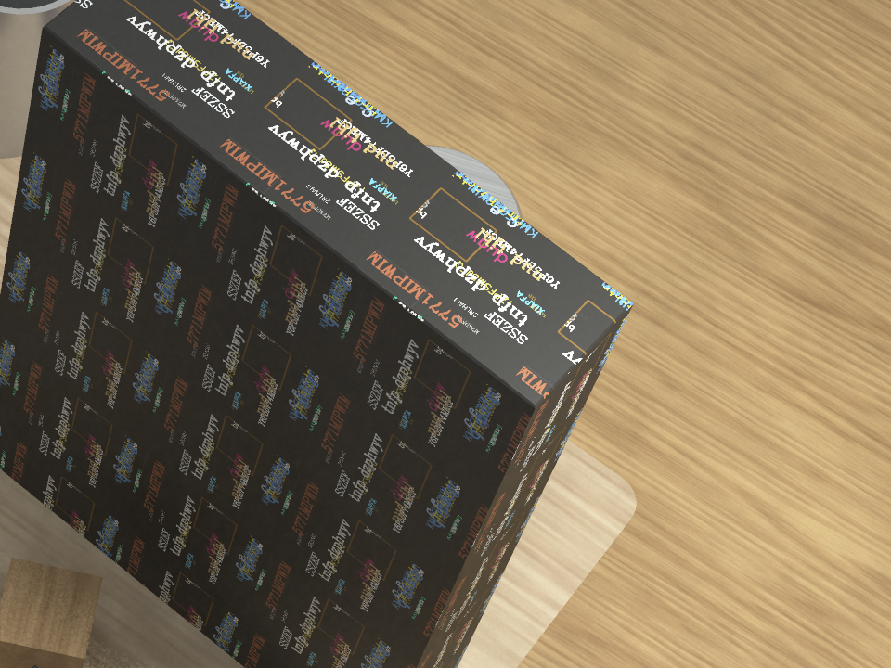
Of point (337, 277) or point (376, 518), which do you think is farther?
point (376, 518)

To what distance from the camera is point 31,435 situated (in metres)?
1.254

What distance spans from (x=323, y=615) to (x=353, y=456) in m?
0.115

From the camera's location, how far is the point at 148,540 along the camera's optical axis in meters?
1.247

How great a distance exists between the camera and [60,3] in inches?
50.98

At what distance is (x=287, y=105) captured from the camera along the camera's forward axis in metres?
1.052

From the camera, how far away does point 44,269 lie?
3.798 ft

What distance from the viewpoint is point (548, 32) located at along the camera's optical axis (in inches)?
58.37

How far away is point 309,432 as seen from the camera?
1.111m

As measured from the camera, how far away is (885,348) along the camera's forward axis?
1424 millimetres

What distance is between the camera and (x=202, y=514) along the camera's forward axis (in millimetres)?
1204

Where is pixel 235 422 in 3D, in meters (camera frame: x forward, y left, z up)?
(1.140, 0.079, -0.033)

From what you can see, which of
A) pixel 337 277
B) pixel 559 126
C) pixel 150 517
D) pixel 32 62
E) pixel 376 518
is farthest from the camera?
pixel 559 126

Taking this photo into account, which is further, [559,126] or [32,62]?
[559,126]

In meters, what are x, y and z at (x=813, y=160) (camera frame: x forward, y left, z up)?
(1.474, -0.179, 0.084)

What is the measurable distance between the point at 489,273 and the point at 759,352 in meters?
0.398

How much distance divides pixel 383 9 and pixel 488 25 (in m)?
0.052

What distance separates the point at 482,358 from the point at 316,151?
0.314 feet

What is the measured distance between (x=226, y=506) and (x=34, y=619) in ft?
0.320

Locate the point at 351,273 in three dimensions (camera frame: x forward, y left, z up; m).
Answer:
(1.026, 0.032, 0.021)

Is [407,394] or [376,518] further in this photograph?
[376,518]

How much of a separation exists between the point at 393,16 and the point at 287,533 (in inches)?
14.88

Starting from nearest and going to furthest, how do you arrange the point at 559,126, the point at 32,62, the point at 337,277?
the point at 337,277 < the point at 32,62 < the point at 559,126
